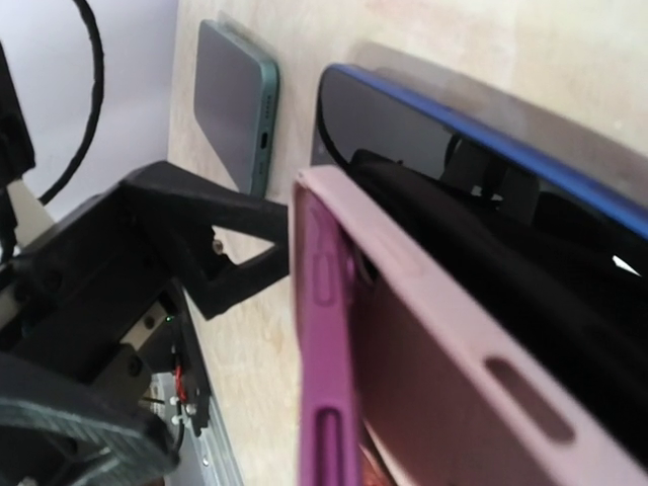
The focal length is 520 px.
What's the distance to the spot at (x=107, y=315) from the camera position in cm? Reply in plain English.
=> 18.3 cm from the camera.
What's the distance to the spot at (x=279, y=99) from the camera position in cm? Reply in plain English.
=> 22.6 cm from the camera.
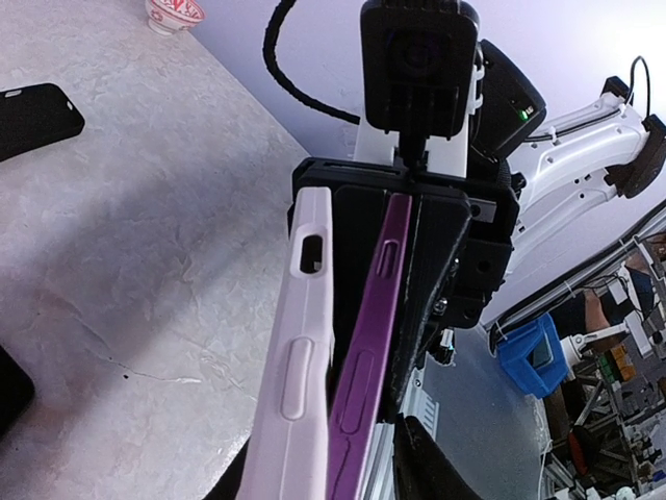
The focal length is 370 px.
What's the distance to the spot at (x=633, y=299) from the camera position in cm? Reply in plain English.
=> 57.8 cm from the camera.
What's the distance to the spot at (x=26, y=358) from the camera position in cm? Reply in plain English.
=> 16.4 cm from the camera.
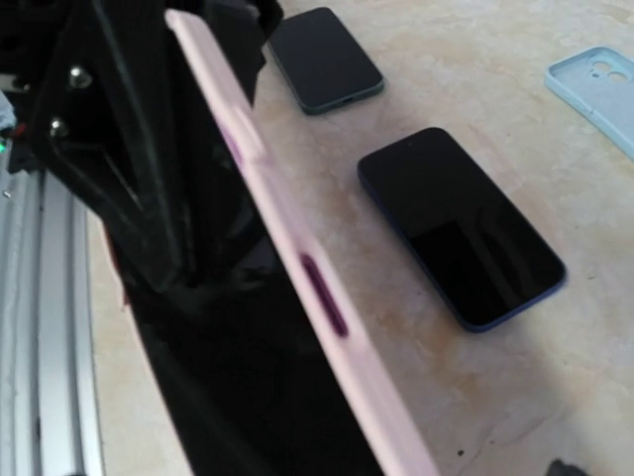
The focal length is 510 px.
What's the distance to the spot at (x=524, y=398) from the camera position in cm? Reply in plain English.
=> 24.2 cm from the camera.
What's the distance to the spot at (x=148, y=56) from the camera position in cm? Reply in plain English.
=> 12.1 cm from the camera.
